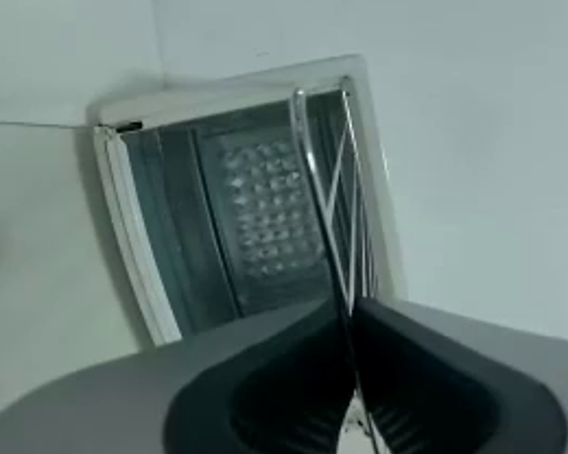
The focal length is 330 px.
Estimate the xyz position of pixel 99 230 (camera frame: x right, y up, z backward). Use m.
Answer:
(-0.167, -0.009, -0.294)

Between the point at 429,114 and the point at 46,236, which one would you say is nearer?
the point at 46,236

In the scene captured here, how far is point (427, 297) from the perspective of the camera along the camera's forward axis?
0.617 meters

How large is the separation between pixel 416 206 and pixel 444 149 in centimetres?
11.3

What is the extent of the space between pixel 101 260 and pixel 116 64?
0.732 feet

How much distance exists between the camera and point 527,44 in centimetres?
44.3

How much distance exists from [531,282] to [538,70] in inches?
17.97

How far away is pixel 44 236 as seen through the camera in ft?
0.751

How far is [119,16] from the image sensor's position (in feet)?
1.122

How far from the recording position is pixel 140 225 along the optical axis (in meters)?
0.310

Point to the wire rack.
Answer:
(335,193)

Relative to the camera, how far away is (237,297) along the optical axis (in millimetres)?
573

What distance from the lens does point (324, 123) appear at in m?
0.286

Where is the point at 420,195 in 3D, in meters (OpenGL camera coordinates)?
(0.237, 0.048, -0.545)

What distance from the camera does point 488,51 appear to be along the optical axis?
0.452 meters

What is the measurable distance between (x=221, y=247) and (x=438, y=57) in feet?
1.572

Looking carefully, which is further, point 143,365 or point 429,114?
point 429,114

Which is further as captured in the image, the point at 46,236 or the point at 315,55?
the point at 315,55

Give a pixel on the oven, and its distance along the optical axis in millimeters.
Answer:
[239,201], 532 millimeters
